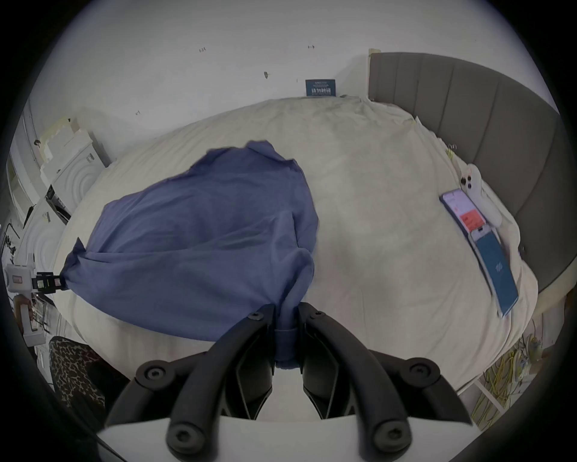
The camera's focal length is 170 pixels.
Q: depth from camera for pixel 397,244
Give it in millimetres.
A: 193 mm
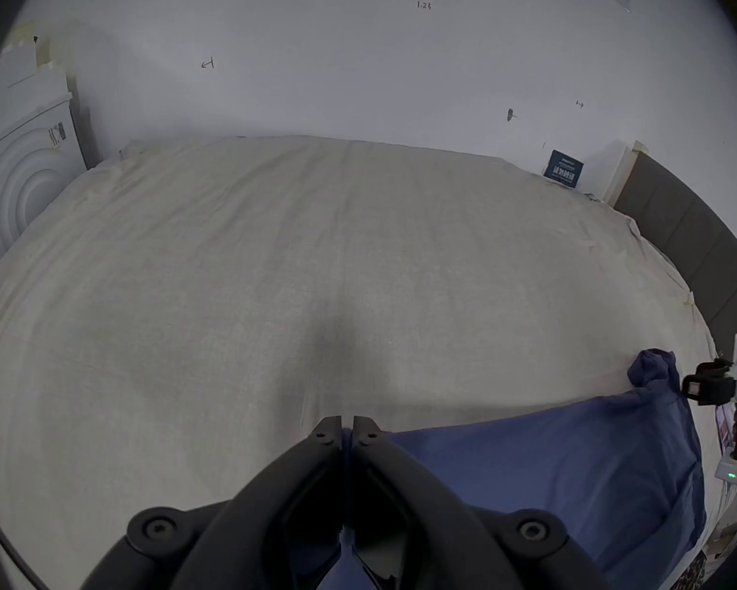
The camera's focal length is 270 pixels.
Q: depth from camera for pixel 355,233
Give it in millimetres.
A: 351 mm
